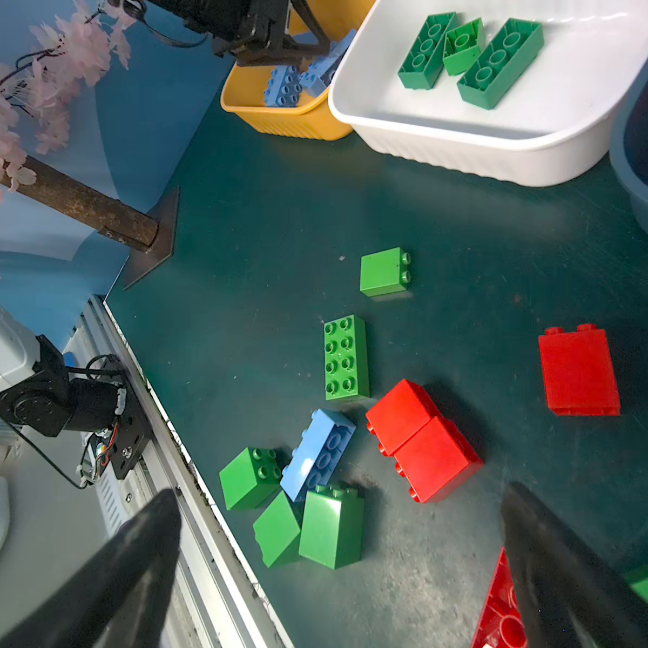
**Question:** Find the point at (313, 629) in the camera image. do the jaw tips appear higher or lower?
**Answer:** Higher

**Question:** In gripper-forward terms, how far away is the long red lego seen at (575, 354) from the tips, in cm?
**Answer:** 10.0 cm

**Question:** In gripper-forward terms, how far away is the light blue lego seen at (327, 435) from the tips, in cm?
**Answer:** 13.8 cm

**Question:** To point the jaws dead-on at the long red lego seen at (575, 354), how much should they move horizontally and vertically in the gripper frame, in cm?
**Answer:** Right: 13.4 cm / down: 2.7 cm

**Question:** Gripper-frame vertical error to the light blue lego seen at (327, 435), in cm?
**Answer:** Down: 12.1 cm

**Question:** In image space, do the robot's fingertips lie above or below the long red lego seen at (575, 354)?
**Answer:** Below

